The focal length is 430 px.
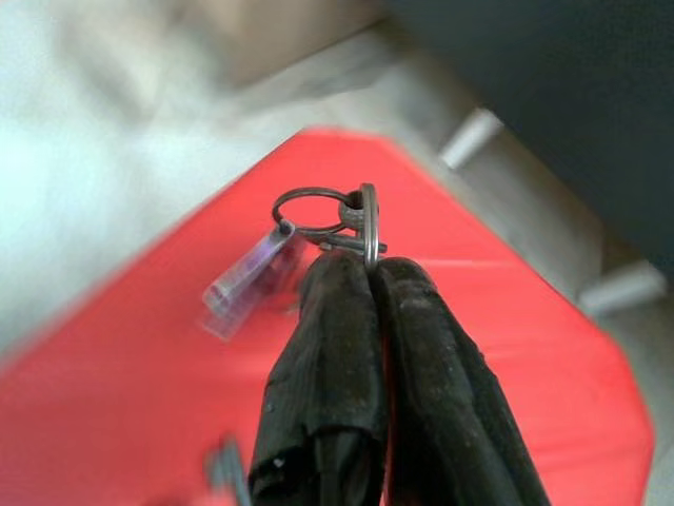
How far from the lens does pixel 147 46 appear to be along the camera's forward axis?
2.427ft

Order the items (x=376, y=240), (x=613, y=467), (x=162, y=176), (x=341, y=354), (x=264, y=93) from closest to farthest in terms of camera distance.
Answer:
(x=341, y=354), (x=376, y=240), (x=613, y=467), (x=162, y=176), (x=264, y=93)

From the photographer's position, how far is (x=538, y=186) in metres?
0.905

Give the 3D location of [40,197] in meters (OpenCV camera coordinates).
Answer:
(-0.397, -0.072, 0.575)

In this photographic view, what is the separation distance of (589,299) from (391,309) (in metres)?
0.915

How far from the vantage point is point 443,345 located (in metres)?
0.063

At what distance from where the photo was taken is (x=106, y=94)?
66.9cm

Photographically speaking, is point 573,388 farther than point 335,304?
Yes

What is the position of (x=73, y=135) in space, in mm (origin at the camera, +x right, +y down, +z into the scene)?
(-381, -168, 621)

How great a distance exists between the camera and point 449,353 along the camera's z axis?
2.42 inches

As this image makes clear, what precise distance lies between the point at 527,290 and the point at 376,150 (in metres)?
0.107

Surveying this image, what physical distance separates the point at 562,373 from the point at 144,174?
606mm

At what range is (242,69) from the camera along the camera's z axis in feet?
2.566

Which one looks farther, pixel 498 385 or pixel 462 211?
pixel 462 211

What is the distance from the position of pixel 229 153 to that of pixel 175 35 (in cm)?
26.4

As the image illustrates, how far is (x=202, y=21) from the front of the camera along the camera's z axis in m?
0.794

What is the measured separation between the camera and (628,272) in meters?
0.875

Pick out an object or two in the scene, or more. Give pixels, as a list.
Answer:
- blurry purple tag [248,283]
- key ring [369,221]
